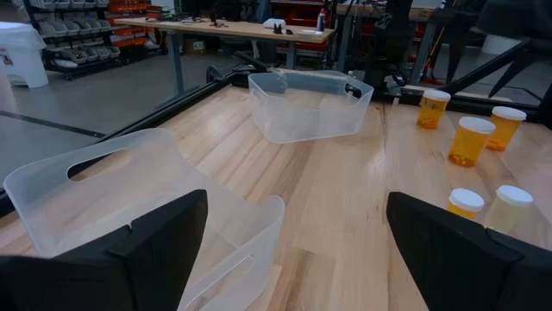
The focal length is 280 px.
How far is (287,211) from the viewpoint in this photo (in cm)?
31.6

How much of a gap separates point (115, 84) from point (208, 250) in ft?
12.36

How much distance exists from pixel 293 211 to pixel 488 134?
0.30 m

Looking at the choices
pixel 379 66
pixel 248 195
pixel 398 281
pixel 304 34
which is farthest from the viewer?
pixel 304 34

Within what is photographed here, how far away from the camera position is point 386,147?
0.47m

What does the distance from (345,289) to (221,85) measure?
582 mm

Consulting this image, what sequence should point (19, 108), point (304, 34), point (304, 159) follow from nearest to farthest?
point (304, 159) → point (304, 34) → point (19, 108)

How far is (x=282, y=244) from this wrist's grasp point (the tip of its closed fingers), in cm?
17.7

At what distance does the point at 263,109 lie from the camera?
1.503ft

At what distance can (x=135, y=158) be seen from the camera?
317mm

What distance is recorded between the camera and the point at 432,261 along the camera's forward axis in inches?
3.20

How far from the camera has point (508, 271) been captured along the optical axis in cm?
5.8

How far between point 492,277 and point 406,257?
1.30 inches

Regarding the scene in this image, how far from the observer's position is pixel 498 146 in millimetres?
475

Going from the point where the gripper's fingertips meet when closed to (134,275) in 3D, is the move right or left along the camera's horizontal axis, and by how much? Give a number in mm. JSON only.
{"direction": "left", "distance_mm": 41}

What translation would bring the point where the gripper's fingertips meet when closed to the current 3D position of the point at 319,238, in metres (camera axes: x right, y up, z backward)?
(0.032, -0.063, -0.173)

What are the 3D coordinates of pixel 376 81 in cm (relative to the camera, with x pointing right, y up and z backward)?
(23.2, 18.0, -65.4)

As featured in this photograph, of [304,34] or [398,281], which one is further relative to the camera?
[304,34]

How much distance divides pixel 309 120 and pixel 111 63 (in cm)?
440.3

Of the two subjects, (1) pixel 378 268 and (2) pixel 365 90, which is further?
(2) pixel 365 90

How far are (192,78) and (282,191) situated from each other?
3361 mm

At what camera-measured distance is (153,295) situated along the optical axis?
0.225ft

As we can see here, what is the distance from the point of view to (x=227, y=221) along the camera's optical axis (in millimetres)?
293

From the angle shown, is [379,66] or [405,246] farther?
[379,66]

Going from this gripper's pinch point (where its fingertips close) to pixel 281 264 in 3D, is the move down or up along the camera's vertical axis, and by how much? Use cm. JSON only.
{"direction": "down", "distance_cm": 7.8}

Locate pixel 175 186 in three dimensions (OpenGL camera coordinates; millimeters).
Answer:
(-122, -34, -334)

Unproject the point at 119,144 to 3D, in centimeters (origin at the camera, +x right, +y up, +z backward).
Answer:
(-15.7, 1.3, -27.5)
